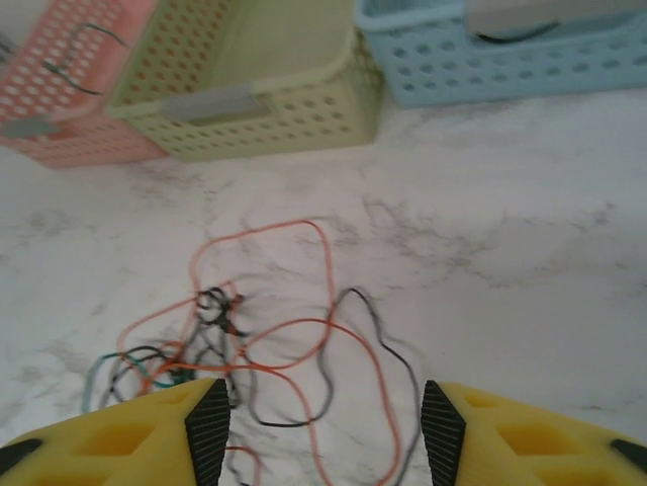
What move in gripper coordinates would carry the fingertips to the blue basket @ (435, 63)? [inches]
right 2.7, up 2.6, forward 8.1
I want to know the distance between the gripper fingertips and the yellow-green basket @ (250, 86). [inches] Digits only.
8.5
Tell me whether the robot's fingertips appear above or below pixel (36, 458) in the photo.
Above.
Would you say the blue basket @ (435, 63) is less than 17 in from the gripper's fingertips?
Yes.
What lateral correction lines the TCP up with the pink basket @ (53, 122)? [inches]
left 9.2
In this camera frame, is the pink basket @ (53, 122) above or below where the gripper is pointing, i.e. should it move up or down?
up
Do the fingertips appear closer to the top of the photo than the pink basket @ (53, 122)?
No.
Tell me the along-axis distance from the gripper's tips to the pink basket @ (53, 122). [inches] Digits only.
11.1
